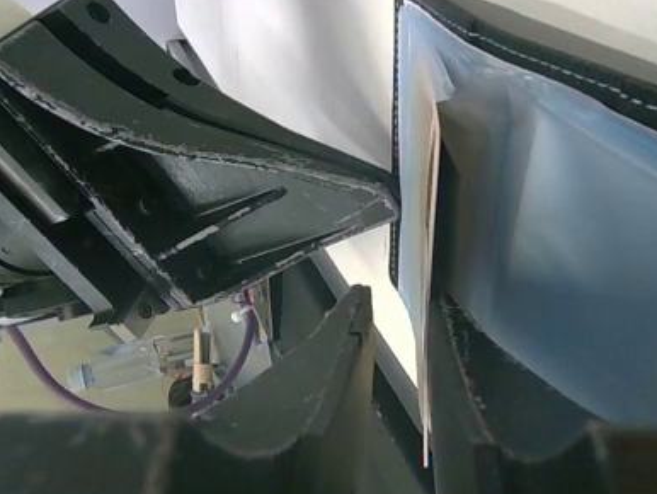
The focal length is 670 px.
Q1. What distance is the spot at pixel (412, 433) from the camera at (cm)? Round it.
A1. 27 centimetres.

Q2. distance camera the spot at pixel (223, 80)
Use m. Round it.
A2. 0.48 metres.

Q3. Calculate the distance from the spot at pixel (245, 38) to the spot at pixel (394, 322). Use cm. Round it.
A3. 21 centimetres.

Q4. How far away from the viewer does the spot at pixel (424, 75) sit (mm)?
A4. 170 millimetres.

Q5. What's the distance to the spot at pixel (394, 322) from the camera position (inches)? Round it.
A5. 10 inches.

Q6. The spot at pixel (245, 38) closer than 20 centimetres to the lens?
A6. Nope.

